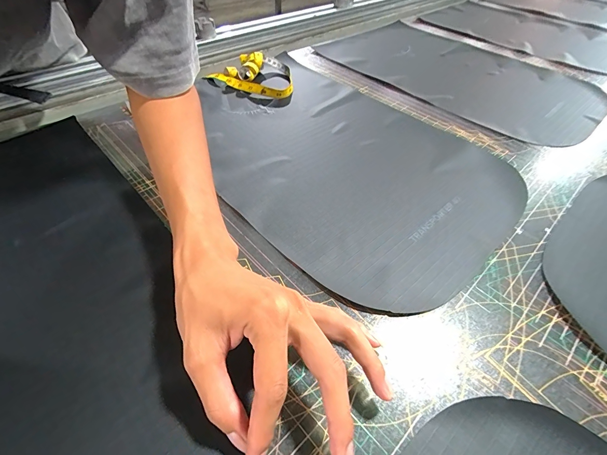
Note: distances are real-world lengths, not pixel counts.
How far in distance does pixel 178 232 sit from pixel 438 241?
262 millimetres

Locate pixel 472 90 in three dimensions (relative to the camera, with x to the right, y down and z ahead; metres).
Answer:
(0.395, -0.321, 0.726)

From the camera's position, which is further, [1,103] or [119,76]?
[1,103]

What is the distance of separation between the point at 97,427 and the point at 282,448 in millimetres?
122

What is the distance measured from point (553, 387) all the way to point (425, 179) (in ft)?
0.818

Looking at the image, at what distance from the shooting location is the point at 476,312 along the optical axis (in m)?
0.277

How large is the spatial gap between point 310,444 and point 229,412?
6.1 cm

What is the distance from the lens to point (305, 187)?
1.260 feet

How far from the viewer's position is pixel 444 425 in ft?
0.704

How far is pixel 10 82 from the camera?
17.84 inches

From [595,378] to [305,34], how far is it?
0.790 meters

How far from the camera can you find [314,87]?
562 millimetres

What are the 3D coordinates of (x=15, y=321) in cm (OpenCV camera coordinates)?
(-23.3, 7.6, 25.2)

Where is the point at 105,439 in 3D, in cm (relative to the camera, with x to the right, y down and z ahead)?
(-12.7, 13.7, 19.9)

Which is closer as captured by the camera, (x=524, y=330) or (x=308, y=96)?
(x=524, y=330)

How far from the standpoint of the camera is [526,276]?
1.001 ft

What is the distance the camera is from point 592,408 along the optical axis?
0.754ft

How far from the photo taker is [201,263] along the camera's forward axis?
9.18 inches

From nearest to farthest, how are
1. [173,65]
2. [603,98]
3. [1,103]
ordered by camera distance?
[173,65] < [1,103] < [603,98]

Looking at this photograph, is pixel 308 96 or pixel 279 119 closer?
pixel 279 119

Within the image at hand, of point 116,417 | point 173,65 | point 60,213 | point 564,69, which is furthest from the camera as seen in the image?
point 564,69

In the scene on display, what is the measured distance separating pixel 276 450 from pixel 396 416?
8.6 cm

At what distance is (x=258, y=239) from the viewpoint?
0.317m
